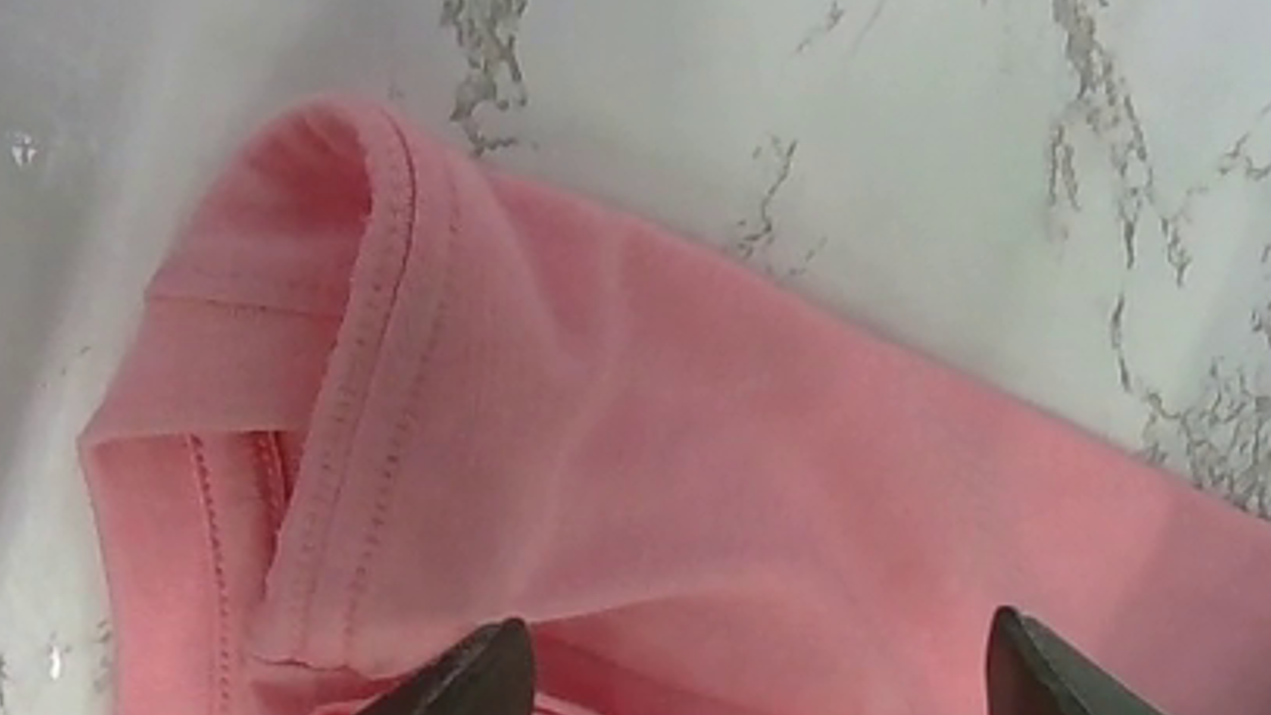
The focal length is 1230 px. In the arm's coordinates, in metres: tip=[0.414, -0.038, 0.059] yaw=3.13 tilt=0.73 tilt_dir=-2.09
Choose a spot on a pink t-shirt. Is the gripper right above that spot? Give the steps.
Pink t-shirt: pixel (432, 398)
Spot straight below the gripper: (675, 582)
Offset right in the image ≈ -0.032 m
Offset up in the image ≈ 0.030 m
Image right, in the arm's axes = (cos(yaw), sin(yaw)) = (cos(3.13), sin(3.13)) = (-1.000, 0.012)
Image up, in the arm's axes = (-sin(yaw), cos(yaw)) = (-0.012, -1.000)
Move = offset right * image right + offset up * image up = -0.032 * (-1.000, 0.012) + 0.030 * (-0.012, -1.000) = (0.032, -0.030) m
Target = tip + move = (0.414, -0.038) + (0.032, -0.030) = (0.446, -0.068) m
Distance to move = sqrt(0.032^2 + (-0.030)^2) = 0.044 m
Lined up (within 0.02 m)? 0.044 >= 0.02, so no
